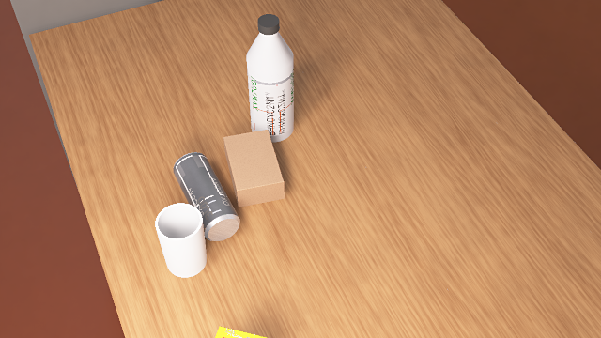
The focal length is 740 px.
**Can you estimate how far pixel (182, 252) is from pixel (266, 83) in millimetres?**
276

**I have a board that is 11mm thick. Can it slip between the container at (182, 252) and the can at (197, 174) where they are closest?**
No.

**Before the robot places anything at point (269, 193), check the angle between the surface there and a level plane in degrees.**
90

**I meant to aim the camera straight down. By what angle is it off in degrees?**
41

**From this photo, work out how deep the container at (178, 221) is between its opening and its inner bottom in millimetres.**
86

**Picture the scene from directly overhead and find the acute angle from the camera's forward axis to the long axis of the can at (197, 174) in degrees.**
26

